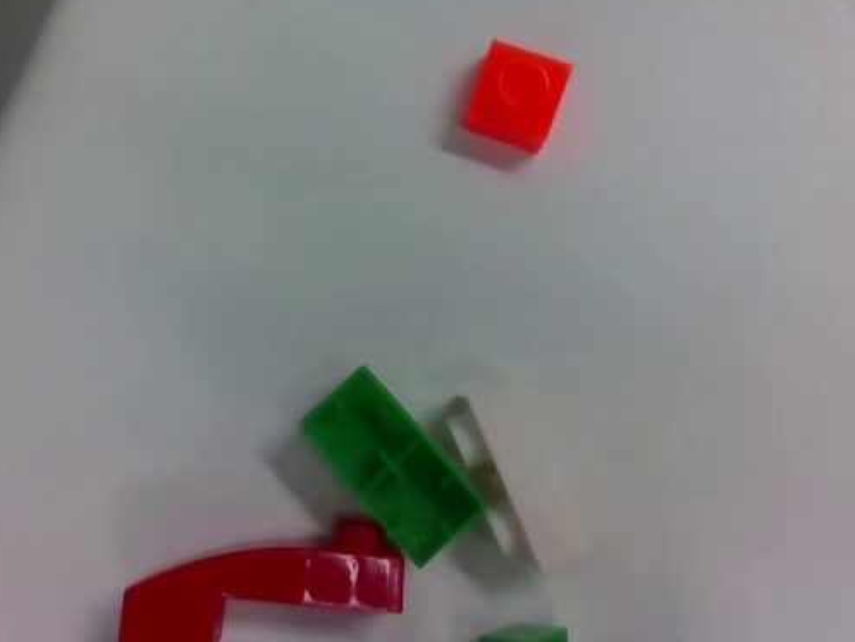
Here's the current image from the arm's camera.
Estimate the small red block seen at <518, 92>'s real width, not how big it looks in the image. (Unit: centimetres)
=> 1.6cm
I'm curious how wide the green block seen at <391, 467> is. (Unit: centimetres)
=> 1.7cm
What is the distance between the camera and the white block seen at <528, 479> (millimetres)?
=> 177mm
